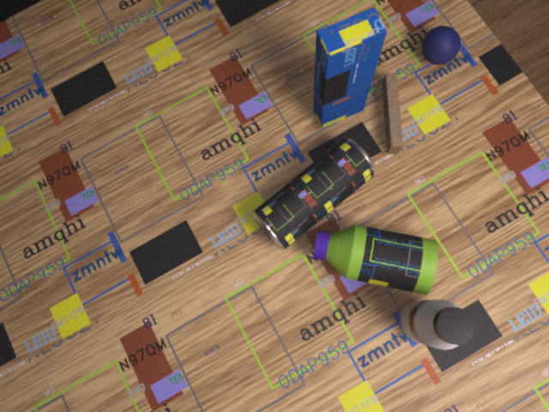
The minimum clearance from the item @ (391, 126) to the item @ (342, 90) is 2.4 cm.
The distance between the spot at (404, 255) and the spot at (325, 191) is 10.0 cm.
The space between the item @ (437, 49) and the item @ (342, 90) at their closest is 8.7 cm.
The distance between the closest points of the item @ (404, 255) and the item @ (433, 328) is 0.5 cm.
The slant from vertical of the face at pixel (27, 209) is 90°.
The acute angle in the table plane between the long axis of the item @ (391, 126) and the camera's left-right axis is 89°.
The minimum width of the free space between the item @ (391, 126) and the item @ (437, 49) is 4.2 cm.
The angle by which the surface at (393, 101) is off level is 1°.
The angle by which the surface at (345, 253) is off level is 37°.
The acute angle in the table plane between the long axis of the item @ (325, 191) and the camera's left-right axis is 39°.
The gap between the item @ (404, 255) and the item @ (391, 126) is 9.4 cm.
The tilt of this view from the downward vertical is 13°.
